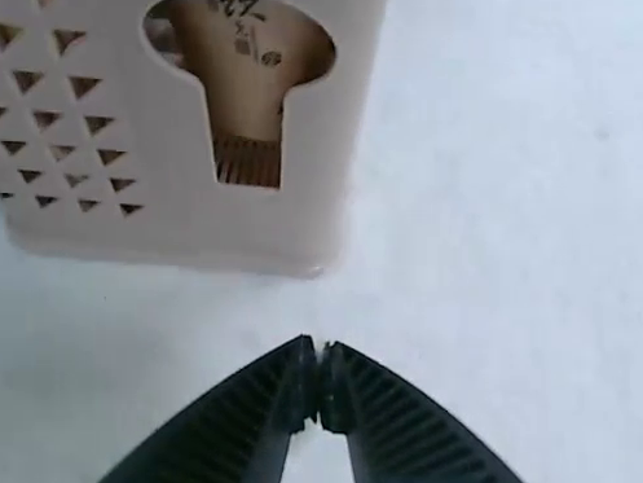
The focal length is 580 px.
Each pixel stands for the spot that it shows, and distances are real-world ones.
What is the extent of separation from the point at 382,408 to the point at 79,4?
0.12 meters

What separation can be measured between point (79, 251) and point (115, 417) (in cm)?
7.5

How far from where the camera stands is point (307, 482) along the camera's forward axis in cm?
21.5

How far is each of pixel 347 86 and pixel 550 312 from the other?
0.15 metres

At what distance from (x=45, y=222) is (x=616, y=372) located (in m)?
0.24

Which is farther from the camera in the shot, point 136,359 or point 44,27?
point 136,359

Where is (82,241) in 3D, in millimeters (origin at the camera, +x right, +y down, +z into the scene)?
(-100, 0, 252)

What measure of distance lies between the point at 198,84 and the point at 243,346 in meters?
0.11

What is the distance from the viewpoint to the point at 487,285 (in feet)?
0.87

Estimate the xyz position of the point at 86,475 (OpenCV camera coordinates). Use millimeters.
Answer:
(-84, 84, 212)

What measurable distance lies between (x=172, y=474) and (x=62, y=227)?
178 millimetres

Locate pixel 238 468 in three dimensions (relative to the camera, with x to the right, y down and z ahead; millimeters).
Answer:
(-13, 36, 93)

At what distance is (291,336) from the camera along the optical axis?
245 mm

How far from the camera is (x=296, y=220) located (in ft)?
0.76

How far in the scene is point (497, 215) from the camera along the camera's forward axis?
287 millimetres

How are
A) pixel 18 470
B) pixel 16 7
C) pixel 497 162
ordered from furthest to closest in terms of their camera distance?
pixel 497 162 → pixel 18 470 → pixel 16 7

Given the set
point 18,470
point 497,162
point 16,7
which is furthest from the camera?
point 497,162

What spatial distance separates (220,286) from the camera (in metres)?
0.26

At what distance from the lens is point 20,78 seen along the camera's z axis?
174mm

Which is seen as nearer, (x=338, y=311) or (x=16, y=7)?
(x=16, y=7)

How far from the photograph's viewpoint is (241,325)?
246 mm

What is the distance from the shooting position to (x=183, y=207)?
0.23 metres

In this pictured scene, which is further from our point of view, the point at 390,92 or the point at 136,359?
the point at 390,92
